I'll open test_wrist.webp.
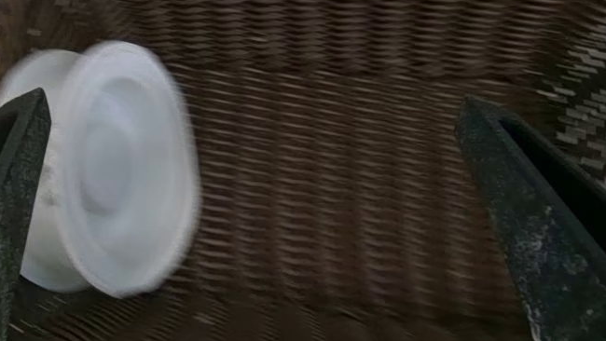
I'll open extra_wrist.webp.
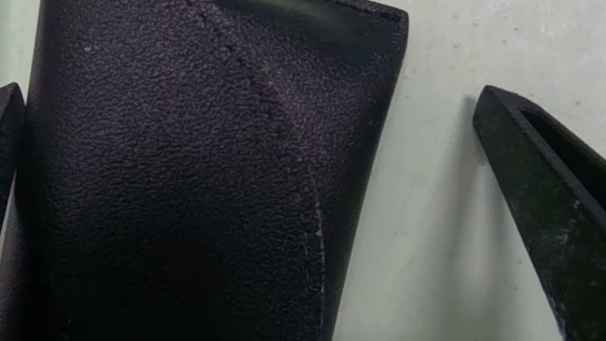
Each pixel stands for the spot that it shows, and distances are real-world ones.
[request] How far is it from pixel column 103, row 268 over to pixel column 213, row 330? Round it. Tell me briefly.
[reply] Roughly 2 centimeters in a straight line.
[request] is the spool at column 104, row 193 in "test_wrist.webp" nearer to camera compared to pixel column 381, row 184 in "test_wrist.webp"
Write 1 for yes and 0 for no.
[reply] 1
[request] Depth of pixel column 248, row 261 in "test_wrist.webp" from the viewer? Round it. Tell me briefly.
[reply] 30 centimeters from the camera.
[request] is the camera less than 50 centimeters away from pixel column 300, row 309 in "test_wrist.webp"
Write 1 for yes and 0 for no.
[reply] 1
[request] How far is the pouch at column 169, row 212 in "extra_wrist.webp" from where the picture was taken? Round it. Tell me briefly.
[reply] About 10 centimeters from the camera.
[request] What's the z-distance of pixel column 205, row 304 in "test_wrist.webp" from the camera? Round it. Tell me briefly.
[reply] 28 centimeters from the camera.
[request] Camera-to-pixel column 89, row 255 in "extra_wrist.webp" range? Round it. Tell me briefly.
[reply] Around 10 centimeters.
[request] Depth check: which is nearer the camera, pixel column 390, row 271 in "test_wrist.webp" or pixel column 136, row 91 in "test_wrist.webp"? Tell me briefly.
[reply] That's pixel column 136, row 91 in "test_wrist.webp".
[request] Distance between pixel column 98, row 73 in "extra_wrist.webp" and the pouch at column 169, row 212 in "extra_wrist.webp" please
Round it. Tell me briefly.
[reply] Close to 3 centimeters.
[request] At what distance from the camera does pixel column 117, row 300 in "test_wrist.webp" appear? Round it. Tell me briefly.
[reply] Pixel column 117, row 300 in "test_wrist.webp" sits about 28 centimeters away.
